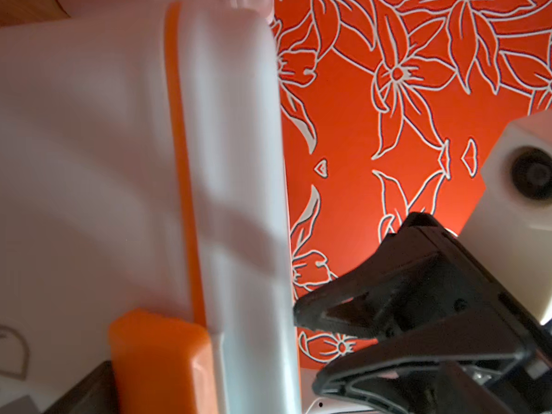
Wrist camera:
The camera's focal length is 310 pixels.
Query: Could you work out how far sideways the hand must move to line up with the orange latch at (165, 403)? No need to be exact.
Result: 0.03 m to the left.
